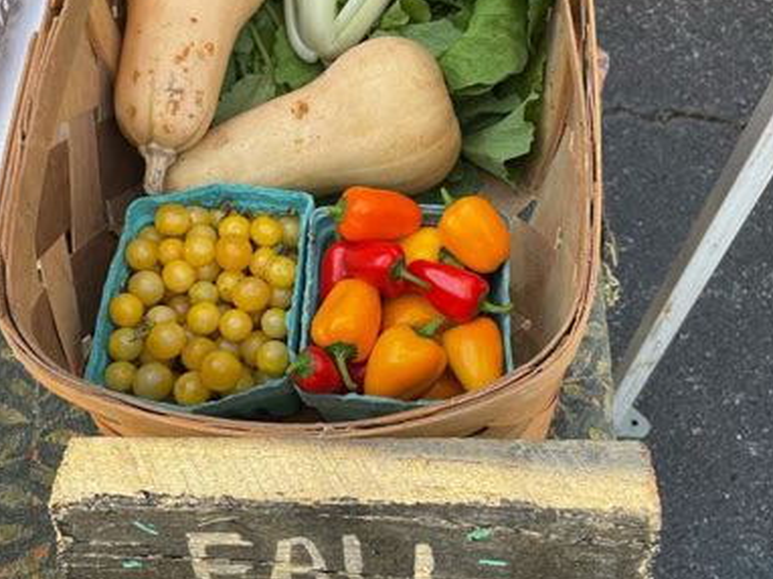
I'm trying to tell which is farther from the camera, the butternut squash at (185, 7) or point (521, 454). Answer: butternut squash at (185, 7)
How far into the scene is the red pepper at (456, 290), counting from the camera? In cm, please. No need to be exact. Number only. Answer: 94
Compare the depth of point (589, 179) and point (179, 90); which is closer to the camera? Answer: point (589, 179)
